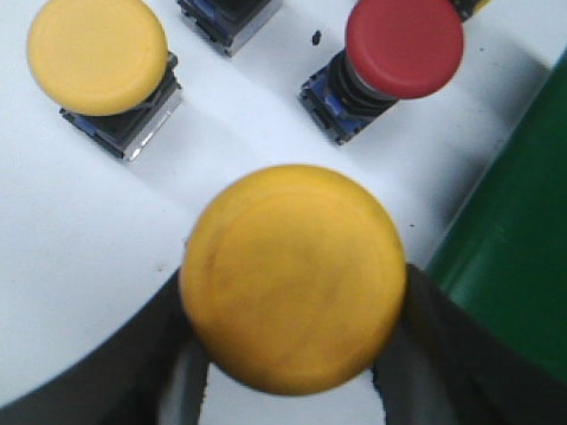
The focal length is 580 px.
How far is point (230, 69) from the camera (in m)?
0.249
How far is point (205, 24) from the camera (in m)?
0.234
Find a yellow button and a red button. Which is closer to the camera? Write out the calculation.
Yellow button: pixel (295, 269), depth ≈ 10.0 cm
Red button: pixel (405, 42), depth ≈ 18.0 cm
Comparison: 10.0 < 18.0
Answer: yellow button
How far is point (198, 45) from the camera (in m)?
0.248
